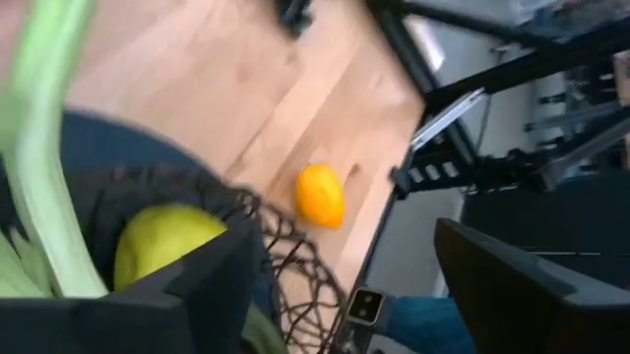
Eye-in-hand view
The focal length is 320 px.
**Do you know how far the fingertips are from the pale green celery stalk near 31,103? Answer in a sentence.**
The Euclidean distance from the gripper fingertips to the pale green celery stalk near 31,103 is 12.4 centimeters.

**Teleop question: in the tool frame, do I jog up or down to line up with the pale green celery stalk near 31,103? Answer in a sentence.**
For pointing at the pale green celery stalk near 31,103, the required vertical shift in the tool frame is up.

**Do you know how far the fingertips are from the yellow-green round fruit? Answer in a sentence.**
The Euclidean distance from the gripper fingertips to the yellow-green round fruit is 13.0 centimeters.

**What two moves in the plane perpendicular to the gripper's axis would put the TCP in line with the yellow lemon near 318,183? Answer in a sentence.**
Aligning the claw with the yellow lemon near 318,183 in the tool frame takes 1.0 centimeters left and 6.8 centimeters down.

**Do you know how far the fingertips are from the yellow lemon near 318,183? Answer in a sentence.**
The Euclidean distance from the gripper fingertips to the yellow lemon near 318,183 is 24.3 centimeters.

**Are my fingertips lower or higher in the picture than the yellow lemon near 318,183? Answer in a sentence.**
In the picture, the fingertips appear lower than the yellow lemon near 318,183.

